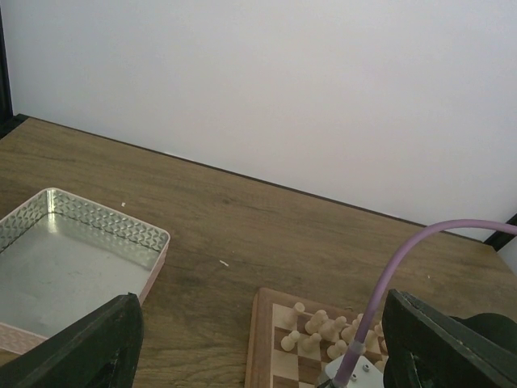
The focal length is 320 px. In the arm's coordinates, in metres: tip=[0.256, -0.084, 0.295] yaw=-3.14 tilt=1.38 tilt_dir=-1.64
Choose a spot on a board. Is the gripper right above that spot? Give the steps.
Board: at (271, 367)
Going straight down, the gripper lands: below the image
Offset right in the image ~ 0.105 m
Offset up in the image ~ 0.114 m
Image right, in the arm's axes = (cos(yaw), sin(yaw)) = (cos(-3.14), sin(-3.14)) = (-1.000, -0.002)
Image up, in the arm's axes = (-sin(yaw), cos(yaw)) = (0.002, -1.000)
Move = offset right * image right + offset up * image up = 0.105 * (-1.000, -0.002) + 0.114 * (0.002, -1.000) = (-0.105, -0.114) m
Goal = tip + move = (0.256, -0.084) + (-0.105, -0.114) = (0.151, -0.198) m
Length of the move = sqrt((-0.105)**2 + (-0.114)**2) = 0.155 m
Lined up (within 0.02 m)? 0.155 >= 0.02, so no
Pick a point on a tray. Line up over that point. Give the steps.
Tray: at (74, 254)
Going straight down, the gripper lands: below the image
Offset right in the image ~ -0.153 m
Offset up in the image ~ 0.221 m
Image right, in the arm's axes = (cos(yaw), sin(yaw)) = (cos(-3.14), sin(-3.14)) = (-1.000, -0.002)
Image up, in the arm's axes = (-sin(yaw), cos(yaw)) = (0.002, -1.000)
Move = offset right * image right + offset up * image up = -0.153 * (-1.000, -0.002) + 0.221 * (0.002, -1.000) = (0.153, -0.221) m
Goal = tip + move = (0.256, -0.084) + (0.153, -0.221) = (0.409, -0.305) m
Length of the move = sqrt(0.153**2 + (-0.221)**2) = 0.269 m
Lined up before moving (within 0.02 m)? 0.269 >= 0.02, so no
